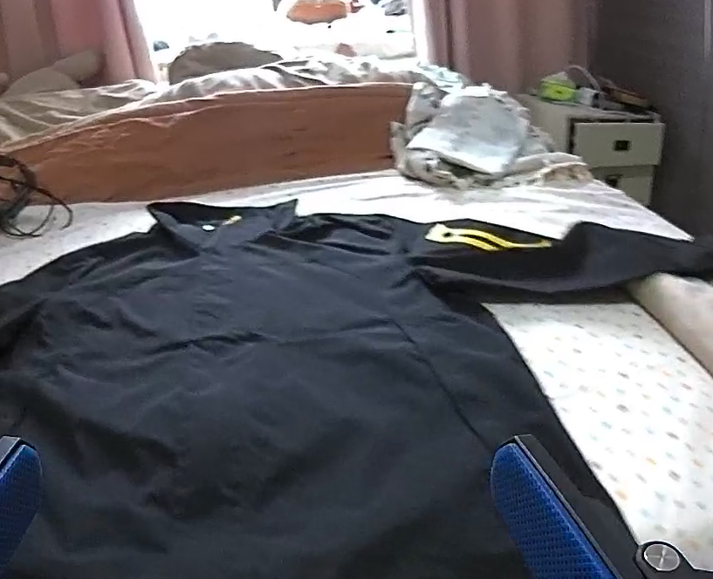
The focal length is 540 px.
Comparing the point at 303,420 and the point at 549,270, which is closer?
the point at 303,420

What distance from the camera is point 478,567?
0.278 m

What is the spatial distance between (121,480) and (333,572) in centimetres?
16.6

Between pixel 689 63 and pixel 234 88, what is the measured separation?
1.416m

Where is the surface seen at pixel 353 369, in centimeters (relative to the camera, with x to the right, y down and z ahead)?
(-0.2, 6.7, 44.8)

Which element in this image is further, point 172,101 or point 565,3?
point 565,3

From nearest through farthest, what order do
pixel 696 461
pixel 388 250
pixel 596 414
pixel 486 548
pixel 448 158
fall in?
pixel 486 548, pixel 696 461, pixel 596 414, pixel 388 250, pixel 448 158

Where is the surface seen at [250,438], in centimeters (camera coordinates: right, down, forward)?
(-7.4, 10.8, 37.2)

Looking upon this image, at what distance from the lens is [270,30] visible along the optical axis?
6.745 ft

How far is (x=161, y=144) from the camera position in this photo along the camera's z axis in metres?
0.943

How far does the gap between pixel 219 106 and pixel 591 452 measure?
2.923ft

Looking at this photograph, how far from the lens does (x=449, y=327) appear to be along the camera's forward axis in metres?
0.494

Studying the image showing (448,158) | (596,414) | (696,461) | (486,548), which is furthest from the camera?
(448,158)

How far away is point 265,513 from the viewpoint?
1.055 feet

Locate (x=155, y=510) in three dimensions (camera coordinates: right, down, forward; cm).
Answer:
(-12.7, 14.7, 31.4)

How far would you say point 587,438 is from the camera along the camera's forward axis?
0.387 meters

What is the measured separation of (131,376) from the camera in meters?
0.455

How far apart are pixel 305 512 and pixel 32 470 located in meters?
0.248

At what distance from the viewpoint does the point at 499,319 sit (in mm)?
523

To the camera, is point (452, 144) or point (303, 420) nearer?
point (303, 420)

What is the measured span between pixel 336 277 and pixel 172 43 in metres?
1.683

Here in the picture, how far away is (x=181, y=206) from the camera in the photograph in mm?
783

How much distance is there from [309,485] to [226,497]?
0.056 metres
